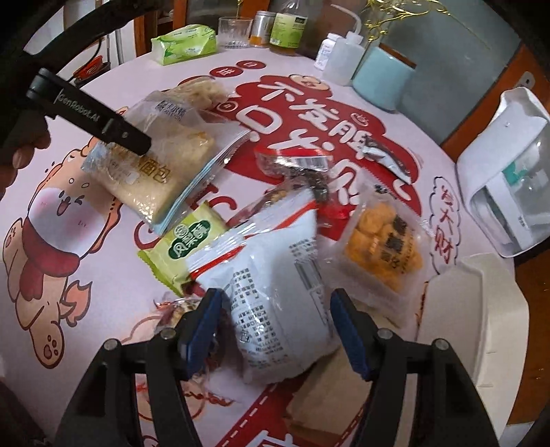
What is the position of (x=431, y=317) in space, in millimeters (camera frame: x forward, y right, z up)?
(154, 154, -79)

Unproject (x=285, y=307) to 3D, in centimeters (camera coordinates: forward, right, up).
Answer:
(10.4, 0.5, -3.7)

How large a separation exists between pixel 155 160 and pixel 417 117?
0.571 metres

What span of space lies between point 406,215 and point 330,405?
175 mm

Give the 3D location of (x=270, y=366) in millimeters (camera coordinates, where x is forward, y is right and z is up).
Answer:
(103, -3, -73)

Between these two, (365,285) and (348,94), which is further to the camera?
(348,94)

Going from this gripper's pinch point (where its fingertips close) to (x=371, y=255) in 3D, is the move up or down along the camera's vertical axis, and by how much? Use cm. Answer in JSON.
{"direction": "up", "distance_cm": 2.2}

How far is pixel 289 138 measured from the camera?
23.0 cm

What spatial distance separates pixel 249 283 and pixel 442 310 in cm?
18.0

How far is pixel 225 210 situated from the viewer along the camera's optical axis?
17.5cm

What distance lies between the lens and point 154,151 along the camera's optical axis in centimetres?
15.3

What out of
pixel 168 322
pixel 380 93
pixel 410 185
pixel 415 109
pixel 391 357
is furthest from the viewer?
pixel 415 109

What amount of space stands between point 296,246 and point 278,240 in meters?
0.010

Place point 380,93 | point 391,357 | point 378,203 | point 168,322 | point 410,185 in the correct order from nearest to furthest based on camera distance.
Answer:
point 391,357 → point 168,322 → point 378,203 → point 410,185 → point 380,93

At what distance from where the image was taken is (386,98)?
31.4cm

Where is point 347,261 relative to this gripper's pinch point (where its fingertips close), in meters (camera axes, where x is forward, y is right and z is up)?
(0.017, 0.051, 0.019)

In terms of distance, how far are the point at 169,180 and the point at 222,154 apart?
0.056 m

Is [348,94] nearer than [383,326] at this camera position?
No

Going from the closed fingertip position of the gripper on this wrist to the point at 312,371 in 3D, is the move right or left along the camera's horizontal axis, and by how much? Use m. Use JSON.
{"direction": "right", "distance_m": 0.026}

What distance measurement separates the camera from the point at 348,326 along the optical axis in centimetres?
8.4

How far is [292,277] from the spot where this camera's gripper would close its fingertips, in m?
0.027

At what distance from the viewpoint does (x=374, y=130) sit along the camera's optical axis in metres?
0.289

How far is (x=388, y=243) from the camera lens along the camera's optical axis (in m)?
0.153

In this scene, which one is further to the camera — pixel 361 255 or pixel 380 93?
pixel 380 93

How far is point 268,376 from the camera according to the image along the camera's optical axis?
0.107 m

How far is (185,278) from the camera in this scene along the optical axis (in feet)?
0.434

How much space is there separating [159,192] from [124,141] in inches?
2.05
